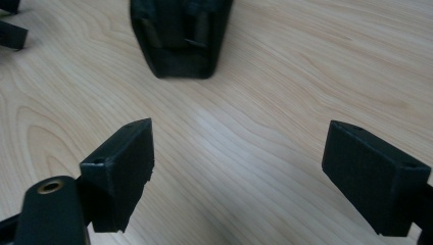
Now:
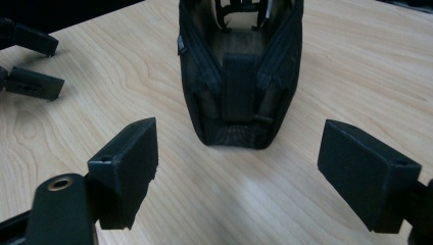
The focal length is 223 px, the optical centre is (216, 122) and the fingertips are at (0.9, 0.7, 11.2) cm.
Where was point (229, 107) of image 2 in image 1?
[166, 30]
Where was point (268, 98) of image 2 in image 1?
[199, 24]
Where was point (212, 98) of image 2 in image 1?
[153, 26]
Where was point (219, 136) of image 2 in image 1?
[166, 67]
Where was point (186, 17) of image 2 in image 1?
out of view
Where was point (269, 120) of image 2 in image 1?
[204, 47]
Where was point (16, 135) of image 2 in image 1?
out of view
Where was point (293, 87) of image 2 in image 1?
[223, 14]
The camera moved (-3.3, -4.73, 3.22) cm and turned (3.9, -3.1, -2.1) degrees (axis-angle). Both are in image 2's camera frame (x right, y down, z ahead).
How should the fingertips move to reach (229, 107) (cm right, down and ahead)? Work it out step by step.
Match in image 1: (166, 30)
Lens distortion: small
Without the rotation = (166, 30) rotated by (-3.9, 3.1, 2.1) degrees = (183, 47)
Parallax in y = 47 - 107 = -60 px
Pixels from centre = 47 - 122 = -75 px
Depth = (focal length × move down - pixels from centre × move ahead) / parallax = (223 × (-4.73) - (-75) × 3.22) / (-60) = (-1054.79 - (-241.5)) / (-60) = -813.29 / (-60) = 13.6 cm
Right of the camera = (x - centre x) × depth / focal length = (229 - 216) × 13.6 / 223 = 0.8 cm
Down from the camera = (y - centre y) × depth / focal length = (107 - 122) × 13.6 / 223 = -0.9 cm
Offset = (right, down, depth) - fingertips = (0.8, -0.9, 13.6) - (0.9, 0.7, 11.2) = (-0.1, -1.6, 2.4) cm
Between the fingers? no
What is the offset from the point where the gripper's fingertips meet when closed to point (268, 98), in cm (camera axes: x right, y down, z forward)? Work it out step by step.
Match in image 1: (199, 24)
Lens distortion: small
Without the rotation = (199, 24) rotated by (-3.9, 3.1, 2.1) degrees = (215, 41)
Parallax in y = 41 - 98 = -57 px
Pixels from centre = 41 - 122 = -81 px
Depth = (focal length × move down - pixels from centre × move ahead) / parallax = (223 × (-4.73) - (-81) × 3.22) / (-57) = (-1054.79 - (-260.82)) / (-57) = -793.97 / (-57) = 13.9 cm
Right of the camera = (x - centre x) × depth / focal length = (268 - 216) × 13.9 / 223 = 3.2 cm
Down from the camera = (y - centre y) × depth / focal length = (98 - 122) × 13.9 / 223 = -1.5 cm
Offset = (right, down, depth) - fingertips = (3.2, -1.5, 13.9) - (0.9, 0.7, 11.2) = (2.3, -2.2, 2.7) cm
Between the fingers? no
